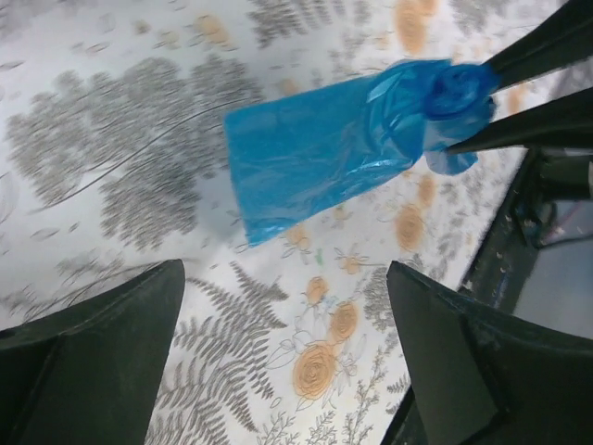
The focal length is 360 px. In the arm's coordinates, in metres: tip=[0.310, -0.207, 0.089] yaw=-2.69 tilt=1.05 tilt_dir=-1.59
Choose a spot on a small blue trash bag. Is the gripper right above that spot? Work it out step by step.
Small blue trash bag: pixel (309, 150)
Going straight down, the gripper lands at: (210, 258)
Error right in the picture ≈ 0.000 m
Error up in the picture ≈ 0.047 m
Picture right, in the arm's axes = (cos(yaw), sin(yaw)) = (cos(-2.69), sin(-2.69)) = (-0.900, -0.436)
Picture up, in the arm's axes = (-sin(yaw), cos(yaw)) = (0.436, -0.900)
Move = error right · picture right + error up · picture up = 0.000 · (-0.900, -0.436) + 0.047 · (0.436, -0.900) = (0.020, -0.042) m
Target = tip + move = (0.310, -0.207) + (0.020, -0.042) = (0.330, -0.249) m
Length of the move = √(0.020² + (-0.042)²) = 0.047 m
Lined up (within 0.02 m)? 0.047 ≥ 0.02, so no
